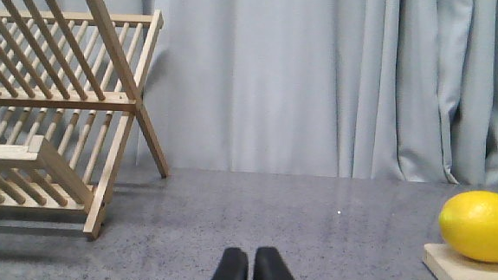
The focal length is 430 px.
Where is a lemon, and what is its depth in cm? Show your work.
Position in the image: (482, 223)
Edges: (483, 191), (483, 261)
Apparent size = 261 − 191 = 70 px
Real size ≈ 6.2 cm
Distance = focal length × real size ÷ apparent size = 430 × 6.2 ÷ 70 = 38.1 cm
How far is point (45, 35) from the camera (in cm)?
45.5
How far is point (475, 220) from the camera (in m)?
0.373
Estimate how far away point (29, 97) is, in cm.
55.2
